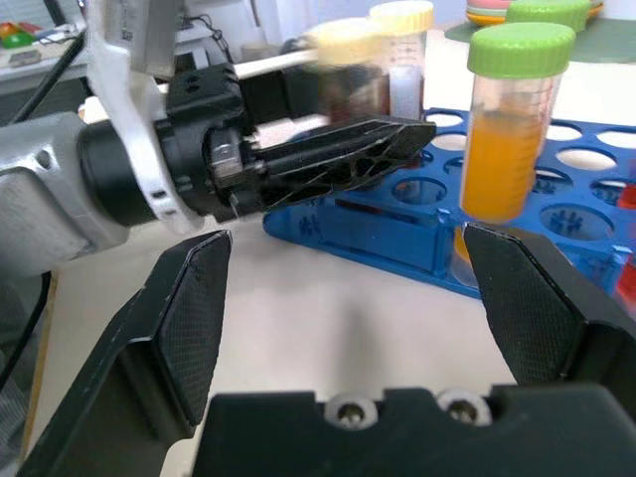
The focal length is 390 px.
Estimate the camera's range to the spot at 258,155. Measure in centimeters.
15.1 centimeters
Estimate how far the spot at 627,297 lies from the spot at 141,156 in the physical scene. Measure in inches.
7.8 inches
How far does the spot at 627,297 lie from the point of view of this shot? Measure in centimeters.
15.7 centimeters
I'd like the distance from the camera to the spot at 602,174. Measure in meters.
0.187 meters
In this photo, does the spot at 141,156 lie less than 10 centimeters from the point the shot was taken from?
no
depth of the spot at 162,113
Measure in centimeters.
14.9 centimeters
